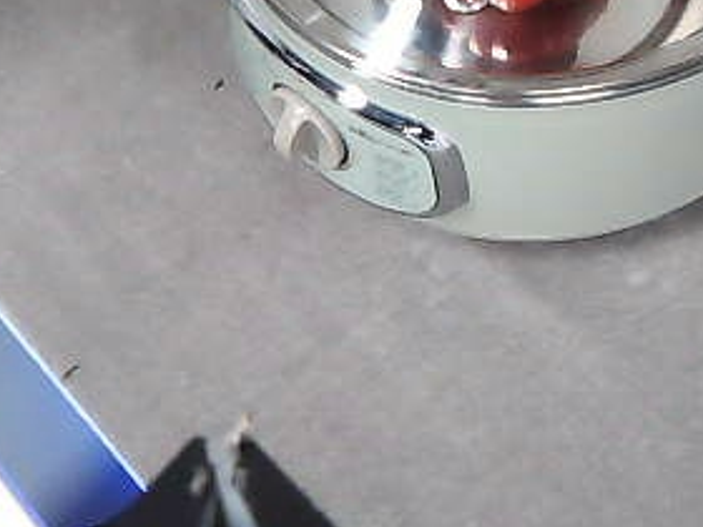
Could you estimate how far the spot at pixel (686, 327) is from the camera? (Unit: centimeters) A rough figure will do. around 48 cm
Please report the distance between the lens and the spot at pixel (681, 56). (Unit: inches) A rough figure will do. around 15 in
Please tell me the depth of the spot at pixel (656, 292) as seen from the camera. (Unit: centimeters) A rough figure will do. around 49 cm
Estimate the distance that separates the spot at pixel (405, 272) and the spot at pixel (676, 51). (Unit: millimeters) around 164 mm
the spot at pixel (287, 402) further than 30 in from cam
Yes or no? no
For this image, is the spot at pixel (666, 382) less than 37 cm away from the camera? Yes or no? no
